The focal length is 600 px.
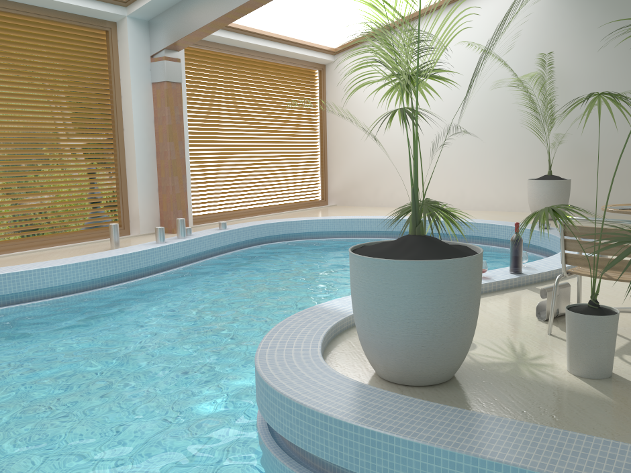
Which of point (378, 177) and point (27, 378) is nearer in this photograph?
point (27, 378)

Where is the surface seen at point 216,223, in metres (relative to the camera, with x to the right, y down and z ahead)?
(-1.65, -0.22, 9.90)

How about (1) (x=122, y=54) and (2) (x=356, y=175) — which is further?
(2) (x=356, y=175)

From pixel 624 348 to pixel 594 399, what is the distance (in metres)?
0.84

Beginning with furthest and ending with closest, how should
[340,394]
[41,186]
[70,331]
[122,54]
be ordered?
[41,186]
[122,54]
[70,331]
[340,394]

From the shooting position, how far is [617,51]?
9.63 metres

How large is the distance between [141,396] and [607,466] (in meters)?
2.50

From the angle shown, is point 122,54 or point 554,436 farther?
point 122,54

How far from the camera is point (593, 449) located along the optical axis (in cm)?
208

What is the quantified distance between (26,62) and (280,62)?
5046mm

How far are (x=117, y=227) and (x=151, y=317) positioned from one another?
98.2 inches

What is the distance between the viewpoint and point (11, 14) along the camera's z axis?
24.2ft

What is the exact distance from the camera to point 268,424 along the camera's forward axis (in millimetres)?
2784

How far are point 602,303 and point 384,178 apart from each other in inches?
320

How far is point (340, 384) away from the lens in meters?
2.71

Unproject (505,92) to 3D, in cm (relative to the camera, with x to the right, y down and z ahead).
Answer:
(341, -259, 1070)

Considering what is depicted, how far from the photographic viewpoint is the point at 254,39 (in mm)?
10433

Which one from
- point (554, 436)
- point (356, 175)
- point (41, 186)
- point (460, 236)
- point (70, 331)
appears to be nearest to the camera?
point (554, 436)

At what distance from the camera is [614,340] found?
2.91 m

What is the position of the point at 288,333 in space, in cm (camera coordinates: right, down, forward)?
(-16, 57, 352)

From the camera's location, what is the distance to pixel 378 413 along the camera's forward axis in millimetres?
2403

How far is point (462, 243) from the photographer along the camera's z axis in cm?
313

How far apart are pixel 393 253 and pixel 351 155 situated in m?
9.93
